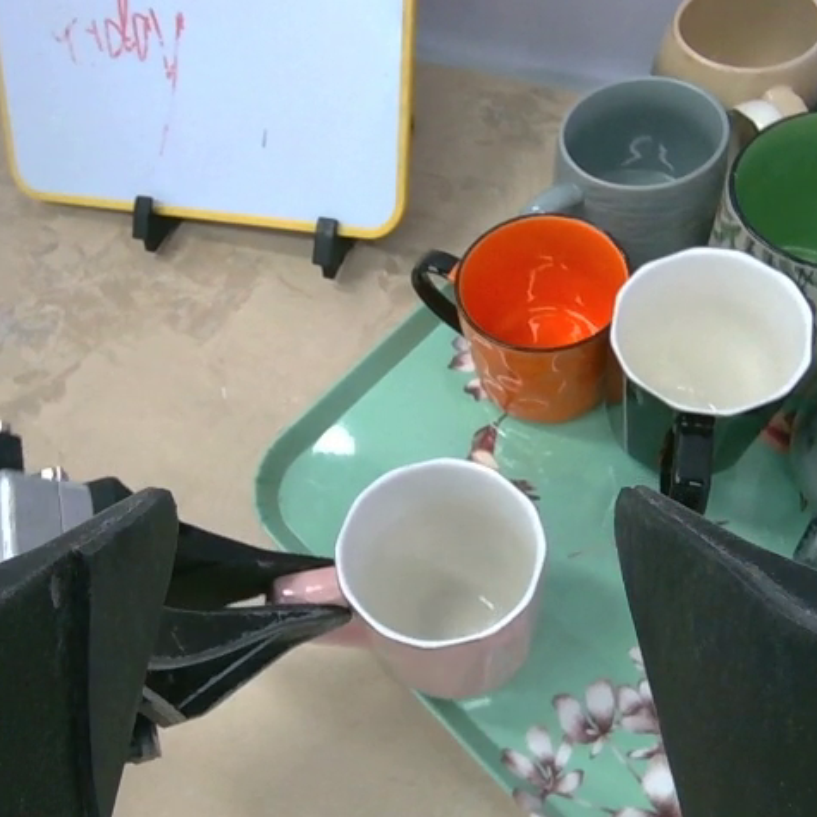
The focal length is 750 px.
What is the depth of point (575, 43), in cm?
55.0
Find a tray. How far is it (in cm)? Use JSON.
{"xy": [558, 731], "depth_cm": 36.3}
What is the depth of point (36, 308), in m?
0.560
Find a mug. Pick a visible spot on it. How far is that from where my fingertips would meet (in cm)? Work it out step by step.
Where the fingertips would meet: at (394, 501), depth ~ 15.0 cm
Mug: at (436, 568), depth ~ 34.3 cm
Forward = object depth - fingertip depth = 34.3 - 15.0 = 19.3 cm
Right of the fingertips ~ 1.7 cm
Down from the fingertips ~ 5.0 cm
Total distance = sqrt(forward**2 + right**2 + down**2) = sqrt(19.3**2 + 1.7**2 + 5.0**2) = 20.0 cm
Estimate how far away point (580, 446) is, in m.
0.426
